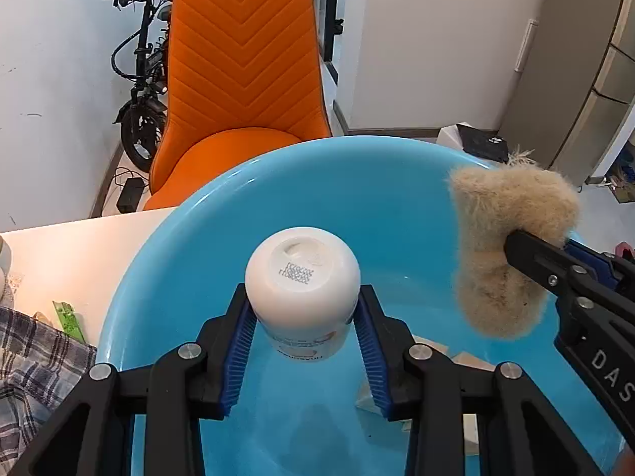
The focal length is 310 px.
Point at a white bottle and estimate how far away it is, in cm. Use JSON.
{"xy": [303, 275], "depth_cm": 9.4}
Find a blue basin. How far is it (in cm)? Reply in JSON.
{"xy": [298, 458], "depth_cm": 17.0}
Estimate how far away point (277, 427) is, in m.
0.184
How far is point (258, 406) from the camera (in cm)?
19.2
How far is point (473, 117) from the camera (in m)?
1.551
